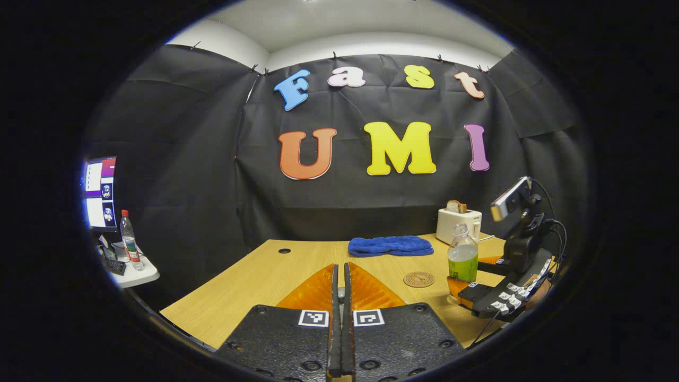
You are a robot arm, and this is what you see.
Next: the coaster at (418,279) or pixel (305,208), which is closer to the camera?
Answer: the coaster at (418,279)
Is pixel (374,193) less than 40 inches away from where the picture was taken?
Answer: yes
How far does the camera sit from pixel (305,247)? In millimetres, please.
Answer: 676 millimetres
